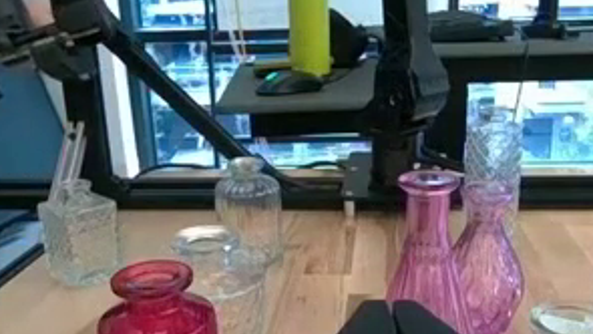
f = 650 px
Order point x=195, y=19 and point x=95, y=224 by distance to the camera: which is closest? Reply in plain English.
The nearer one is point x=95, y=224.
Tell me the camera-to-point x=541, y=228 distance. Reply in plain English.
About 68.3cm.
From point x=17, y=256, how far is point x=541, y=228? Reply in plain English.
approx 54.4cm
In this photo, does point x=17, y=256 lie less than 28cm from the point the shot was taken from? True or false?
false
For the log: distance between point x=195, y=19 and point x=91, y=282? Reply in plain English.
About 311.7cm apart.
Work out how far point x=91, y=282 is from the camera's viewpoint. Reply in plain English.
Approximately 59.8cm.
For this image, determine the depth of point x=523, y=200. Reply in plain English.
I'd estimate 76.3cm.
